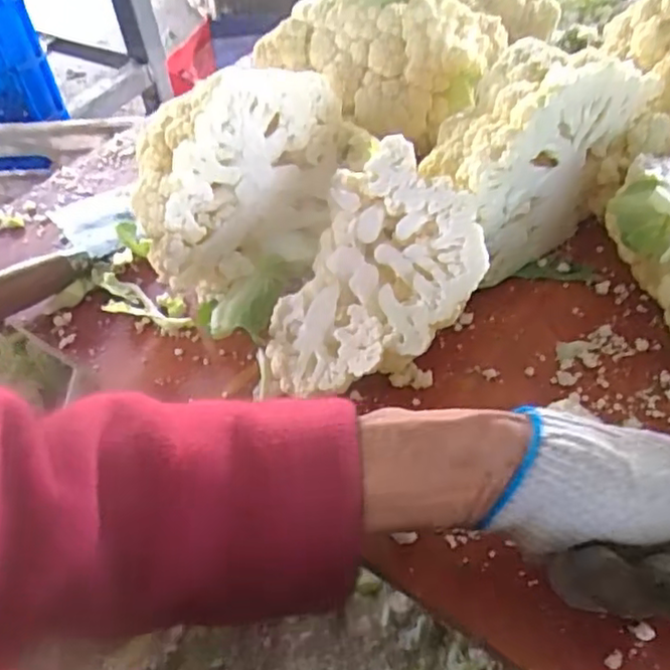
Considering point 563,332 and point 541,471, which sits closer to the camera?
point 541,471

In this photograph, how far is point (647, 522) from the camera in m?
0.28

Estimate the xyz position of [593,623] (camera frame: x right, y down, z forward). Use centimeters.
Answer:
(12.3, 13.7, 32.4)

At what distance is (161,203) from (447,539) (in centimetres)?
25.8

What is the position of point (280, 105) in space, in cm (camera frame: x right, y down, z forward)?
(-3.5, -14.8, 44.9)

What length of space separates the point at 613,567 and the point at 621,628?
0.06 m

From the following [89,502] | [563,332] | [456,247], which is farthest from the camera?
[563,332]

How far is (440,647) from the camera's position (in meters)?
0.66

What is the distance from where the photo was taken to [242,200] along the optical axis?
45.5cm

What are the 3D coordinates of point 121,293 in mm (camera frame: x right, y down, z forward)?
(-152, -30, 496)

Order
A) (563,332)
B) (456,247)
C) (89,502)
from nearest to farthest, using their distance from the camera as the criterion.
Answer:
(89,502) < (456,247) < (563,332)

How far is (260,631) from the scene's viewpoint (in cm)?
68.4

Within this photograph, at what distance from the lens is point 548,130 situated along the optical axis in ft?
1.31

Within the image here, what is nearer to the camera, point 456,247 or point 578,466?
point 578,466

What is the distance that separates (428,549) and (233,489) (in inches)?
4.74

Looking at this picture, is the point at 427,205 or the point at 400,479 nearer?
the point at 400,479

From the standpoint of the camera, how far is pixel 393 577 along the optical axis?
34.5 centimetres

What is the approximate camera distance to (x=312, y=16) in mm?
537

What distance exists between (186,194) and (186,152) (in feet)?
0.08

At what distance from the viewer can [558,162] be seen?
43.5 cm

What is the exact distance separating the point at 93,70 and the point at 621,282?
4.368 ft

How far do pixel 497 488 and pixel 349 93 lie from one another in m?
0.35

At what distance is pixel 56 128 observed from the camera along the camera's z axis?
0.81 metres
